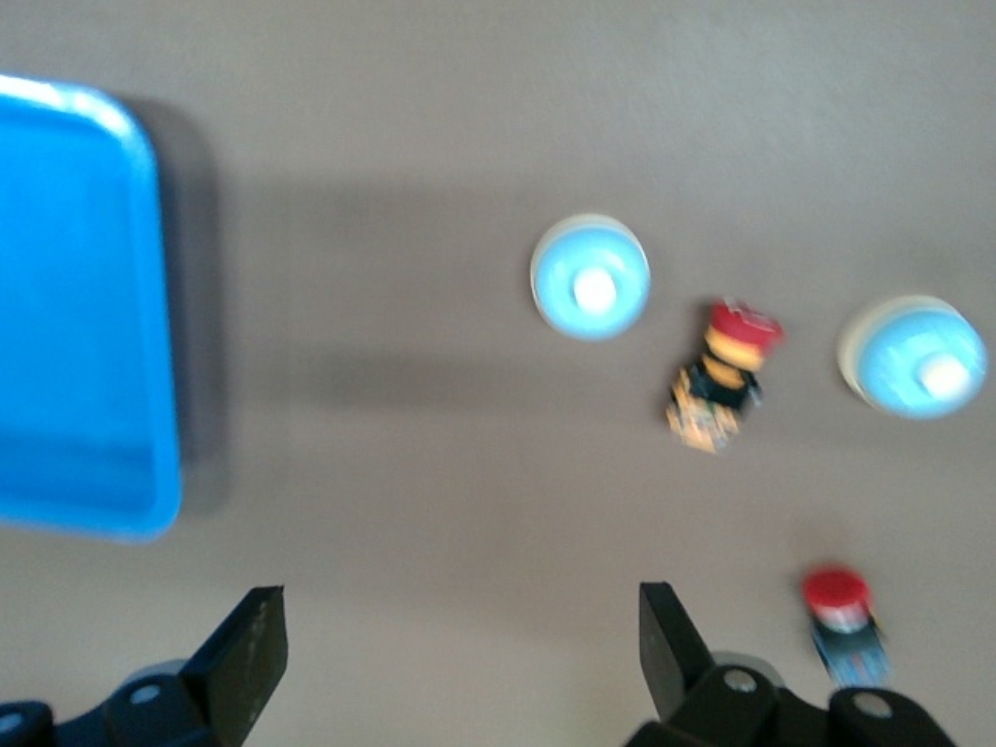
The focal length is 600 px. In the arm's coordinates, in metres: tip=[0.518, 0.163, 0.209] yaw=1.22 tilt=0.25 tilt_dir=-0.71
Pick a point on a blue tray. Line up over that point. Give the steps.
Blue tray: pixel (78, 310)
Going straight down, the gripper lands at: (509, 358)
Offset right in the image: about -0.260 m
Offset up in the image: about 0.029 m
Image right, in the arm's axes = (cos(yaw), sin(yaw)) = (cos(1.22), sin(1.22)) = (0.344, 0.939)
Image up, in the arm's axes = (-sin(yaw), cos(yaw)) = (-0.939, 0.344)
Move = offset right * image right + offset up * image up = -0.260 * (0.344, 0.939) + 0.029 * (-0.939, 0.344) = (-0.117, -0.234) m
New position = tip + move = (0.518, 0.163) + (-0.117, -0.234) = (0.401, -0.071) m
Distance to move = sqrt((-0.117)^2 + (-0.234)^2) = 0.262 m
Lined up before the move (within 0.02 m)? 0.262 >= 0.02, so no
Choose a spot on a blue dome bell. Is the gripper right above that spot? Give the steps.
Blue dome bell: pixel (592, 280)
Going straight down, the gripper lands at: (509, 358)
Offset right in the image: about 0.043 m
Offset up in the image: about 0.054 m
Image right, in the arm's axes = (cos(yaw), sin(yaw)) = (cos(1.22), sin(1.22)) = (0.344, 0.939)
Image up, in the arm's axes = (-sin(yaw), cos(yaw)) = (-0.939, 0.344)
Move = offset right * image right + offset up * image up = 0.043 * (0.344, 0.939) + 0.054 * (-0.939, 0.344) = (-0.036, 0.059) m
New position = tip + move = (0.518, 0.163) + (-0.036, 0.059) = (0.482, 0.222) m
Distance to move = sqrt((-0.036)^2 + 0.059^2) = 0.069 m
Lined up (within 0.02 m)? 0.069 >= 0.02, so no
